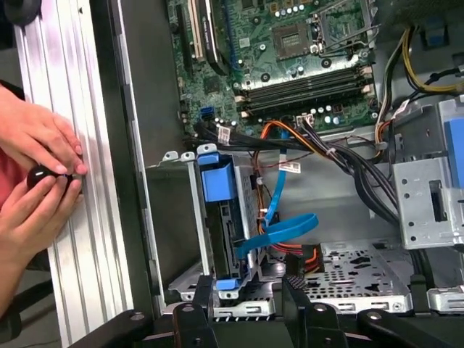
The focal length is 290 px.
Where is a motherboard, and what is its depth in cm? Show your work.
Position in the image: (258, 61)
Edges: (176, 68), (370, 64)
Size in the image = sqrt((370 - 176)**2 + (68 - 64)**2) = 194 px
True size ~ 24.8 cm
Distance = focal length * true size / size in the image = 290 * 24.8 / 194 = 37.1 cm
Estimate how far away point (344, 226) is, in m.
0.364
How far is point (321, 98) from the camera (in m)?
0.329
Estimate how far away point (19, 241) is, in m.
0.416
